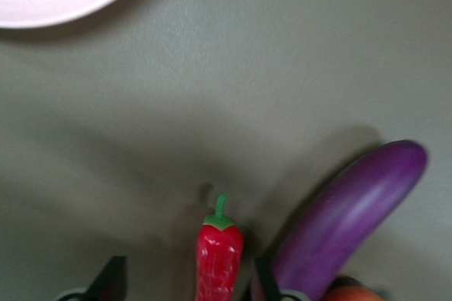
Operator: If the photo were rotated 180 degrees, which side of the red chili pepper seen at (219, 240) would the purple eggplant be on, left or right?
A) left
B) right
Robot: A)
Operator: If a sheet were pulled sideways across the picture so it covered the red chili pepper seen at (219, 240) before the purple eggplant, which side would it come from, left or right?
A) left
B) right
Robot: A)
